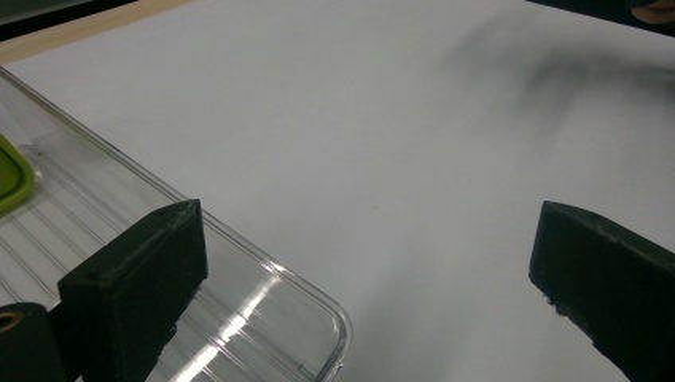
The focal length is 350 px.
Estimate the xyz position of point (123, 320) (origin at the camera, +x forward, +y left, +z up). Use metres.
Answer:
(0.058, 0.036, -0.022)

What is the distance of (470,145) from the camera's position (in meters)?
0.265

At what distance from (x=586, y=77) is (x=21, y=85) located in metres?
0.512

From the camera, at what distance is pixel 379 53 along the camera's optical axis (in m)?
0.350

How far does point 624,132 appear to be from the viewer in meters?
0.293

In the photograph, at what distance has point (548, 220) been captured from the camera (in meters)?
0.084

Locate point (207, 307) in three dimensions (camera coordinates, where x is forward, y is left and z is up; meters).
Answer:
(0.168, 0.063, -0.057)

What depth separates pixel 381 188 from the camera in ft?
0.751

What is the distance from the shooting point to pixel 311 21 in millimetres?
385

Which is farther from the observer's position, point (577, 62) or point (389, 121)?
point (577, 62)

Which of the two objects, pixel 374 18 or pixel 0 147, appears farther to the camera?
pixel 374 18

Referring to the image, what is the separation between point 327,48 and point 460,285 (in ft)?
0.870

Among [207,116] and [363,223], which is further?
[207,116]

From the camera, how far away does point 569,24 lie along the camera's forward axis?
437mm

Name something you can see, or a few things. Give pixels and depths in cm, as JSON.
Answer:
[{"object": "green box", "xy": [10, 180], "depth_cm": 19.6}]

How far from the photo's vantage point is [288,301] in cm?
17.3

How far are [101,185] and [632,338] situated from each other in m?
0.252

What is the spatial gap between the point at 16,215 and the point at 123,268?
197 mm
